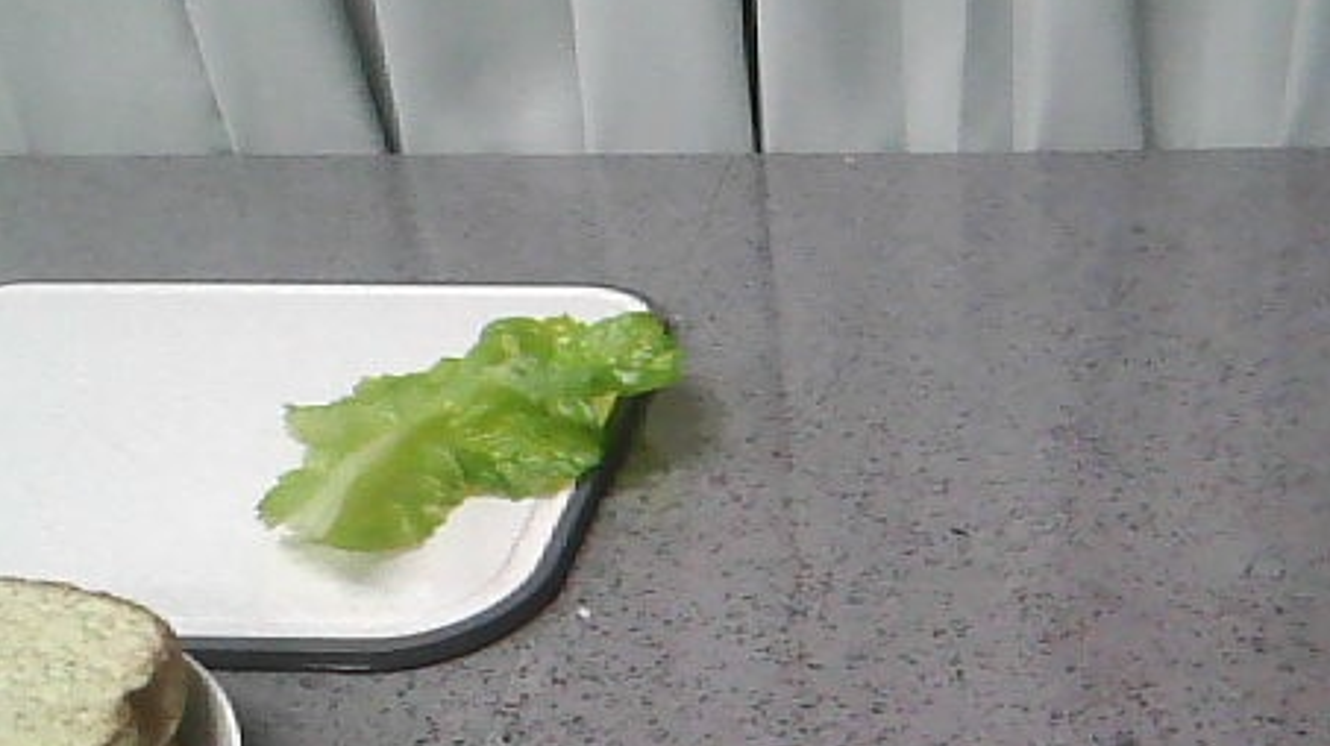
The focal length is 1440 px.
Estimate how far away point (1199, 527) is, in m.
0.455
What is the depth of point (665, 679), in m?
0.398
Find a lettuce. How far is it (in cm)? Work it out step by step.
Position in the image: (506, 421)
Edges: (259, 515), (675, 345)
Span in pixels = sqrt((675 - 259)**2 + (515 - 345)**2) = 449 px
Actual span ~ 14.5 cm
Depth = focal length * actual span / span in pixels = 1440 * 14.5 / 449 = 46.5 cm
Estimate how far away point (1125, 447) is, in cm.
49.8
